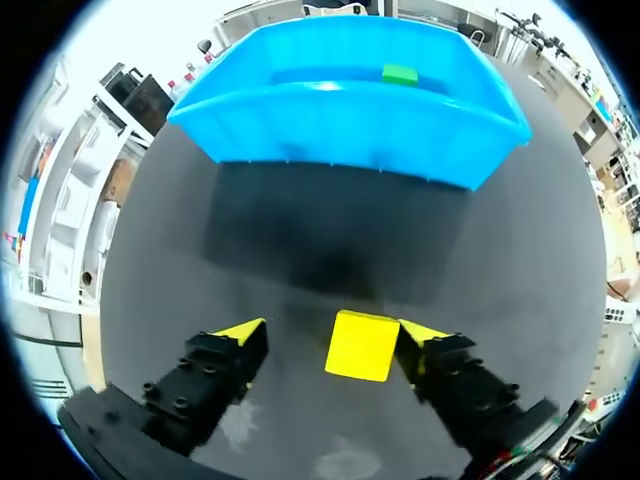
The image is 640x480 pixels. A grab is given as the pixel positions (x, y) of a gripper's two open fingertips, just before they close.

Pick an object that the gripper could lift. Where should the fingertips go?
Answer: [[316, 330], [405, 346]]

